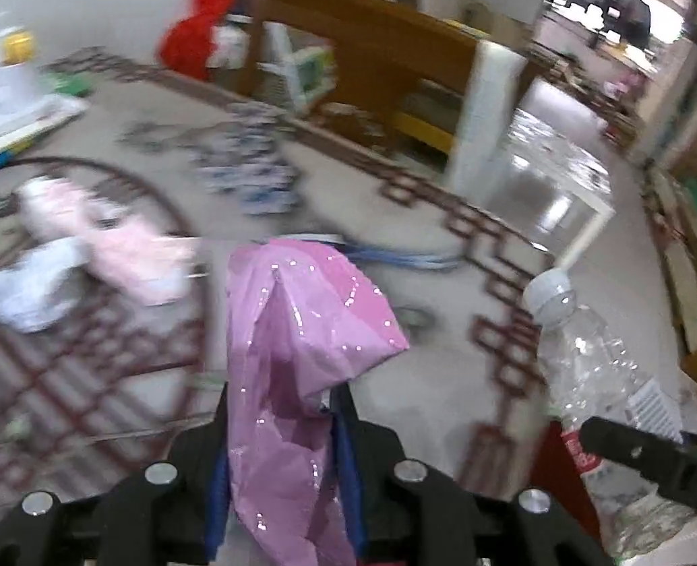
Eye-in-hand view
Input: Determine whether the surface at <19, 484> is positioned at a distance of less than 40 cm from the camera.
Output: yes
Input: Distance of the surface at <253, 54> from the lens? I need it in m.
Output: It's about 0.550 m away.
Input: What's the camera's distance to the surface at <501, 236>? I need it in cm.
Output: Around 48.1 cm.
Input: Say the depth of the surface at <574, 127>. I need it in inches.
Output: The camera is 144.6 in from the surface at <574, 127>.
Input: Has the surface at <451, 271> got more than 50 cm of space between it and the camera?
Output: no
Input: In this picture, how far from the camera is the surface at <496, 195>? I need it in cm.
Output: I'd estimate 208.5 cm.
